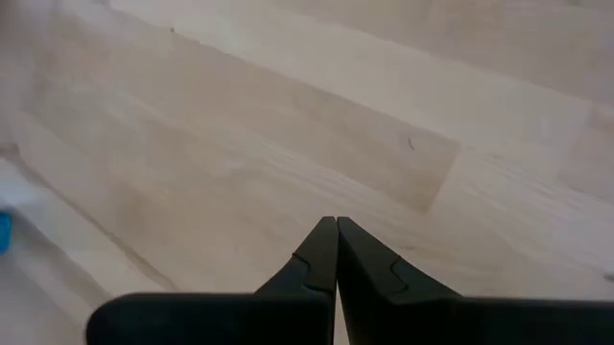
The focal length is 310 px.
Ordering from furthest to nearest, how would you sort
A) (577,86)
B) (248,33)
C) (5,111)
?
(5,111)
(248,33)
(577,86)

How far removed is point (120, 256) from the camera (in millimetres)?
273

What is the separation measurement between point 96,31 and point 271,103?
8.72 inches

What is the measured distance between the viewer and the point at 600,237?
6.26 inches

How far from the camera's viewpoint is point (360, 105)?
20.9 centimetres

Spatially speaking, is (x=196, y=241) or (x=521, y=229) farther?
(x=196, y=241)

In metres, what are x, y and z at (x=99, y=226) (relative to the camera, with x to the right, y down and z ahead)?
(-0.194, 0.049, 0.285)

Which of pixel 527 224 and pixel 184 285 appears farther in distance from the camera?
pixel 184 285

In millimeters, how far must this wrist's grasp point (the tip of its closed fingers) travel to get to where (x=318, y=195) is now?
105

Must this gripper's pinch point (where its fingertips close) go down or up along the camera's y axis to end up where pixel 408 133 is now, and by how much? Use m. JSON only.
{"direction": "up", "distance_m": 0.044}

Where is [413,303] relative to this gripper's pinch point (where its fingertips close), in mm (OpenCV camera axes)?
(6, 2, -61)

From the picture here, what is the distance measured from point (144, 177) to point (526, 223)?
0.285 meters

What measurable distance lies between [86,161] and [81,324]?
0.153m

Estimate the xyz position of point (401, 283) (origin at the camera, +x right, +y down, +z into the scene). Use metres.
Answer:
(0.019, 0.022, 0.061)

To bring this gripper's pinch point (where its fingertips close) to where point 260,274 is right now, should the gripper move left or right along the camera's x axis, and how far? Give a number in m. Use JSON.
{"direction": "left", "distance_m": 0.045}

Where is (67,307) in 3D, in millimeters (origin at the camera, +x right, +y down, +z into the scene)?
(-229, 127, 291)

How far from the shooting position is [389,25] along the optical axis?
20.6cm

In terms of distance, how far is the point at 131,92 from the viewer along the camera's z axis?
0.285m

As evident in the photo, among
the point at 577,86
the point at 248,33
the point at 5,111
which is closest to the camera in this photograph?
the point at 577,86

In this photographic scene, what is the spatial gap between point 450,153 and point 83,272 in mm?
331

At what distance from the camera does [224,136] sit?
0.804 feet

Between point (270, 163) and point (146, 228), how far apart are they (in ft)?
0.426

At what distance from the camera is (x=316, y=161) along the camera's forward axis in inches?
8.52

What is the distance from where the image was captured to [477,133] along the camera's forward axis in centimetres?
18.3

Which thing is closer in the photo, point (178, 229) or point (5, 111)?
point (178, 229)

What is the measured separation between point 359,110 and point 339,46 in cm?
5.0

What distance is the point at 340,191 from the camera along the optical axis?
0.209 meters
